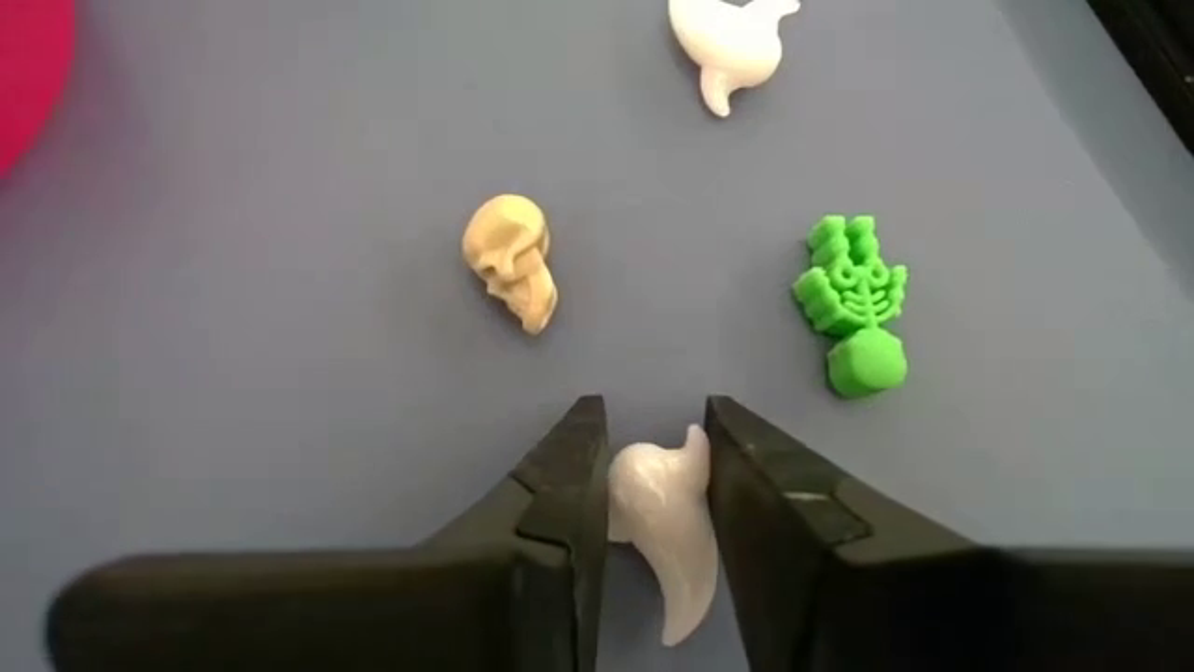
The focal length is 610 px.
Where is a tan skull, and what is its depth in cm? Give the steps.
Pixel: (512, 260)
Edge pixels: (476, 210), (558, 296)
Apparent size = √((558 − 476)² + (296 − 210)²) = 119 px
Real size ≈ 2.1 cm
Depth = focal length × real size ÷ apparent size = 610 × 2.1 ÷ 119 = 10.8 cm
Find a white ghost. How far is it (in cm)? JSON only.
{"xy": [661, 527], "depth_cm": 9.8}
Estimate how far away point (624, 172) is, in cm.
12.4
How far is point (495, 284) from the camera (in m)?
0.106
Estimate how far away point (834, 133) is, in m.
0.134
